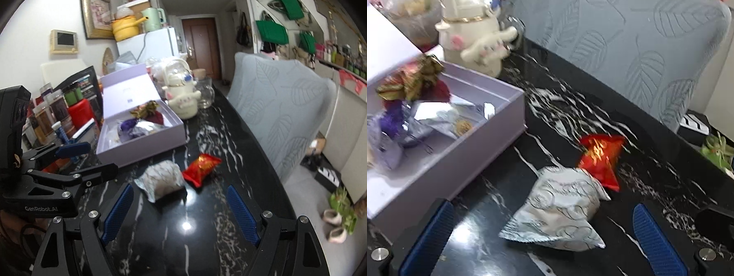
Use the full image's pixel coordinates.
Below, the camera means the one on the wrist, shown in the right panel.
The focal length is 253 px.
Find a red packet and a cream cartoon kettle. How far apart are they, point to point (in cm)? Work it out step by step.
Red packet: at (600, 155), depth ≈ 25.9 cm
Cream cartoon kettle: at (472, 17), depth ≈ 32.4 cm
Offset in the image plane ≈ 24.5 cm
Depth offset = 32.4 − 25.9 = 6.5 cm
Total distance = √(offset in the image plane² + depth offset²) = √(24.5² + 6.5²) = 25.3 cm
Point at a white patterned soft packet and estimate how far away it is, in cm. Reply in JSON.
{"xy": [559, 209], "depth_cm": 19.1}
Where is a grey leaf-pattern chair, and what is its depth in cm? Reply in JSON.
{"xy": [633, 34], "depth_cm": 46.2}
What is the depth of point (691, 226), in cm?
22.5
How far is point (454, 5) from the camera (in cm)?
30.2
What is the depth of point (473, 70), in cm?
36.2
